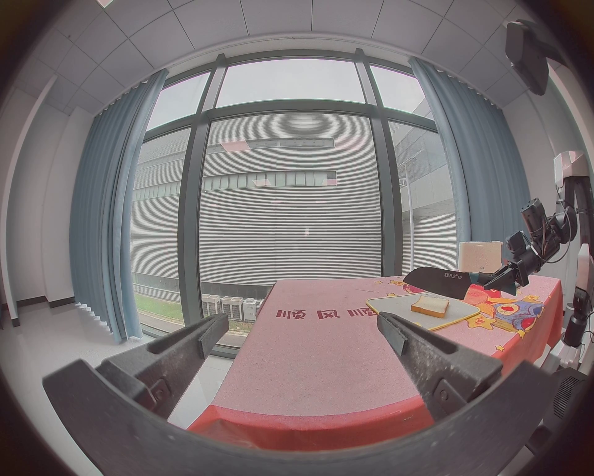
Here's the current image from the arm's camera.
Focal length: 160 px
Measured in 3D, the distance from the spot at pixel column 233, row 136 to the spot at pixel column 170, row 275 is 49.8 inches.
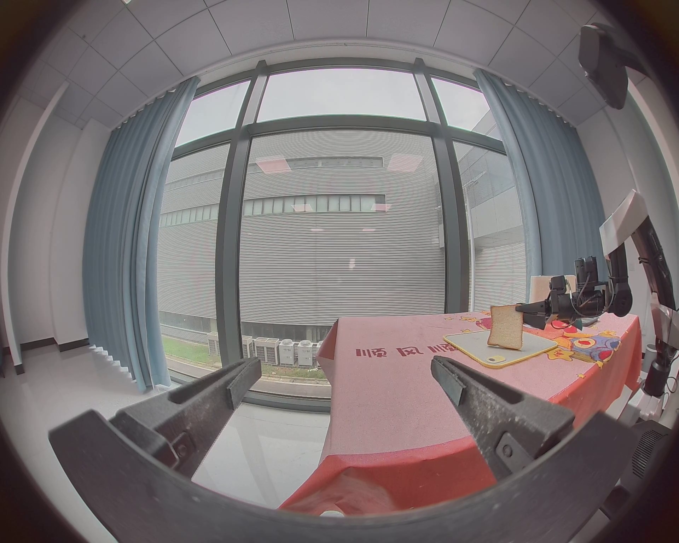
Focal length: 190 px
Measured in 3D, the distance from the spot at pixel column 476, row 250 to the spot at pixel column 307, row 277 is 46.2 inches.
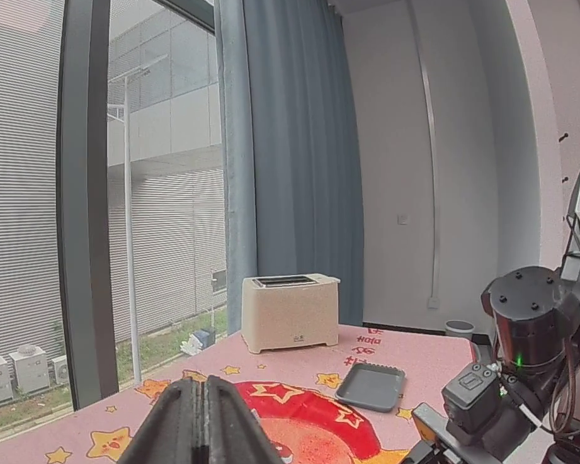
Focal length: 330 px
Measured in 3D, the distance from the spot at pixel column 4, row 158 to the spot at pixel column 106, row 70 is 14.7 inches.
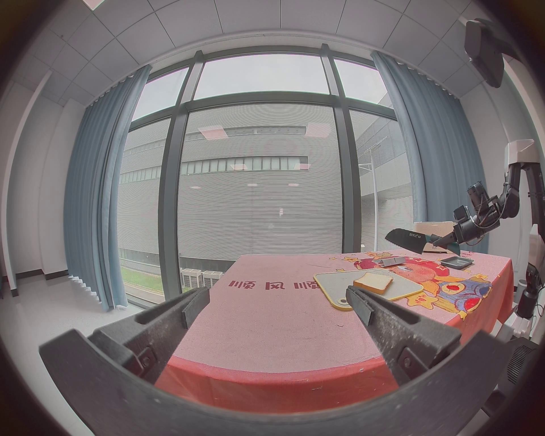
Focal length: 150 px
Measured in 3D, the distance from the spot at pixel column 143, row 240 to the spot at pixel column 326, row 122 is 79.3 inches.
